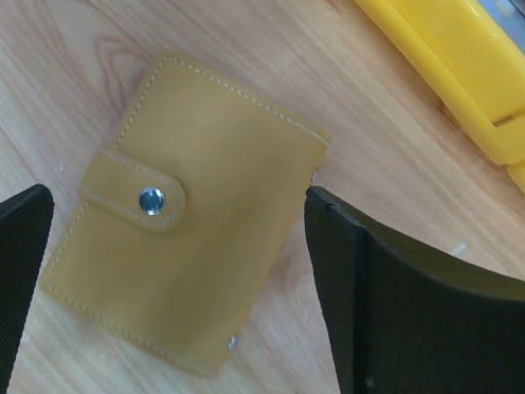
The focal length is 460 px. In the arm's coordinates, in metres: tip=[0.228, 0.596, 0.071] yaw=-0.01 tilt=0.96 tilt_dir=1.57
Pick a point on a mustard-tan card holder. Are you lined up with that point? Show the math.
Mustard-tan card holder: at (158, 267)
Going straight down, the gripper lands at: (180, 195)
Gap right in the image ≈ -0.008 m
Gap up in the image ≈ -0.027 m
Image right, in the arm's axes = (cos(yaw), sin(yaw)) = (cos(-0.01), sin(-0.01)) = (1.000, -0.010)
Image up, in the arm's axes = (-sin(yaw), cos(yaw)) = (0.010, 1.000)
Move = gap right * image right + gap up * image up = -0.008 * (1.000, -0.010) + (-0.027) * (0.010, 1.000) = (-0.008, -0.027) m
Target = tip + move = (0.228, 0.596) + (-0.008, -0.027) = (0.220, 0.569) m
Length of the move = sqrt((-0.008)^2 + (-0.027)^2) = 0.028 m
Lined up (within 0.02 m)? 0.028 >= 0.02, so no
